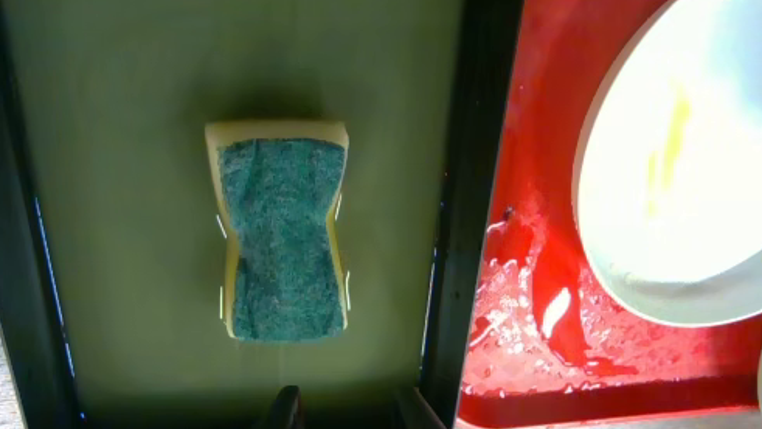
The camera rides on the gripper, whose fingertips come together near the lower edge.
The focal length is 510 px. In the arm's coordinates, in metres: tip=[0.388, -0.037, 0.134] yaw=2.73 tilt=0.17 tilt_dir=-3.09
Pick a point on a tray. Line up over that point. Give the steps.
Tray: pixel (621, 369)
Going straight down, the gripper lands at: (306, 210)
Error right in the image ≈ 0.188 m
Error up in the image ≈ -0.119 m
Image right, in the arm's axes = (cos(yaw), sin(yaw)) = (cos(2.73), sin(2.73)) = (-0.916, 0.400)
Image up, in the arm's axes = (-sin(yaw), cos(yaw)) = (-0.400, -0.916)
Move = error right * image right + error up * image up = 0.188 * (-0.916, 0.400) + (-0.119) * (-0.400, -0.916) = (-0.125, 0.184) m
Goal = tip + move = (0.388, -0.037) + (-0.125, 0.184) = (0.263, 0.147) m
Distance to move = sqrt((-0.125)^2 + 0.184^2) = 0.222 m
Lined up before the move (within 0.02 m)? 0.222 >= 0.02, so no
